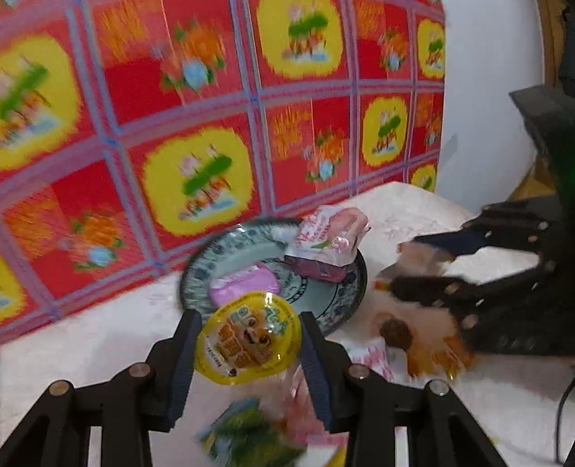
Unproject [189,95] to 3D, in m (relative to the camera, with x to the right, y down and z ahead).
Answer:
(-0.086, -0.130, 0.223)

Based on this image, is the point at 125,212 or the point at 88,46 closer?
the point at 88,46

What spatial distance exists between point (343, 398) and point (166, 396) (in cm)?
5.1

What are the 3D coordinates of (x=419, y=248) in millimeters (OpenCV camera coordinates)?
(91, 9, 176)

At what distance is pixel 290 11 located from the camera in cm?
22.8

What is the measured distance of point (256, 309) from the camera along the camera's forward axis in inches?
4.36

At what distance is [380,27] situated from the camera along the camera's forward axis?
0.294 m

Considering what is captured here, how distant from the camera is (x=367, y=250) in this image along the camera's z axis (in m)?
0.291

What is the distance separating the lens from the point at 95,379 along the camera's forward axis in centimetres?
16.8

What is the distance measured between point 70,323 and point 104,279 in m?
0.065

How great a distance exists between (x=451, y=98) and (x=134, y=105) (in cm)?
59.4

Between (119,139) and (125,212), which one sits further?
(125,212)

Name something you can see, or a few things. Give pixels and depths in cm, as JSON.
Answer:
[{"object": "patterned plate", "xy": [342, 315], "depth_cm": 20.5}, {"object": "round yellow jelly cup", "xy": [249, 342], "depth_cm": 10.1}, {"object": "pink-white packet", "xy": [326, 236], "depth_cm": 24.8}, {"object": "purple snack", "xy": [244, 284], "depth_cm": 23.3}]

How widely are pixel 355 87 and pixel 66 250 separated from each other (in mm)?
392

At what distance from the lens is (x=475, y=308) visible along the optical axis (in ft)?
0.367

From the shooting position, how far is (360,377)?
74mm

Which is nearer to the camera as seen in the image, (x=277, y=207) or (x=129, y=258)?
(x=129, y=258)

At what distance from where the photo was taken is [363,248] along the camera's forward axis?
29.5 centimetres
